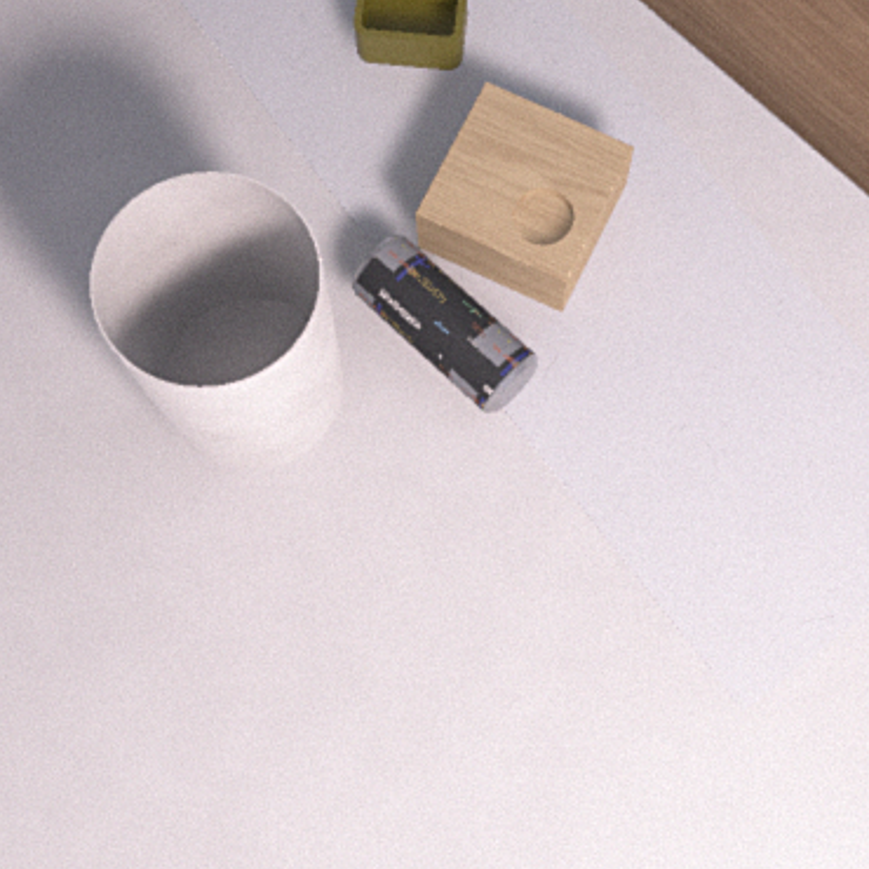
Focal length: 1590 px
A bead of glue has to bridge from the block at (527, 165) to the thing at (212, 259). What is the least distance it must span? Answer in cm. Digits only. 8.9
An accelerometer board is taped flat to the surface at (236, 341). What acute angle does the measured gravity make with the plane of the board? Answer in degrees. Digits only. 90
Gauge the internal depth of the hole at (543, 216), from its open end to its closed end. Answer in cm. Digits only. 1.1
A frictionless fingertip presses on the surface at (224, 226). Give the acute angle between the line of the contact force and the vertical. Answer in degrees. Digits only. 89
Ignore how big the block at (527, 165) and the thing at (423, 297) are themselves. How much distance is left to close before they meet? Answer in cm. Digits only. 0.9
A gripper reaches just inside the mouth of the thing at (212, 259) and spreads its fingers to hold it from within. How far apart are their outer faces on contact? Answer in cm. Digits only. 13.2
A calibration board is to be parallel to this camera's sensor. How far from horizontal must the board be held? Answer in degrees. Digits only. 16
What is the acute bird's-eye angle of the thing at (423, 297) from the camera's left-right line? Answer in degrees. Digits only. 44
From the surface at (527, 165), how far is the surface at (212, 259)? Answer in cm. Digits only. 22.4
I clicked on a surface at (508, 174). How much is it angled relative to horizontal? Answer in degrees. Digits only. 0
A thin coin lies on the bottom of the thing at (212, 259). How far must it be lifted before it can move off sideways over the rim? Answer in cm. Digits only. 19.8
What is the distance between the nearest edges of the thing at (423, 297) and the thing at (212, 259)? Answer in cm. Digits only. 2.8
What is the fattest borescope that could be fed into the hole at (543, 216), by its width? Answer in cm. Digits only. 4.2
